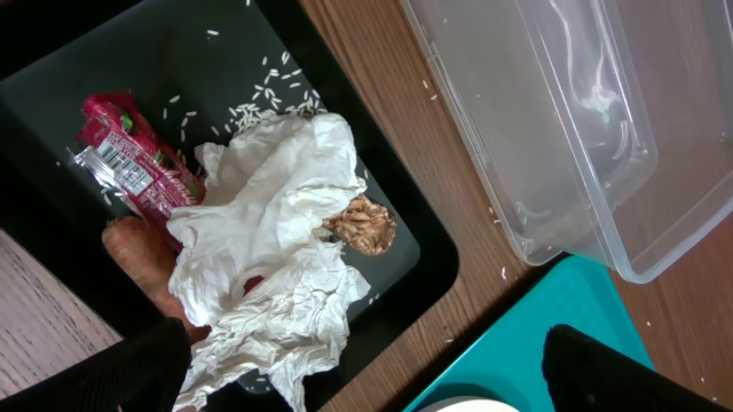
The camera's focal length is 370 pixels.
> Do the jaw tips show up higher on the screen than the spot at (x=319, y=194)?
No
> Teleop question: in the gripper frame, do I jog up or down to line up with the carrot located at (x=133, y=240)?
Down
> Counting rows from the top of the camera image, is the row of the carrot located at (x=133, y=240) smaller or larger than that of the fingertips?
Smaller
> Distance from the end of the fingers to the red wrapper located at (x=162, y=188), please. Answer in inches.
5.8 inches
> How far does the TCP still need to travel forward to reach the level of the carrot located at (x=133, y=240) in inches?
4.1 inches
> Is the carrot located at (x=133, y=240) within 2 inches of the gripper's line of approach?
No
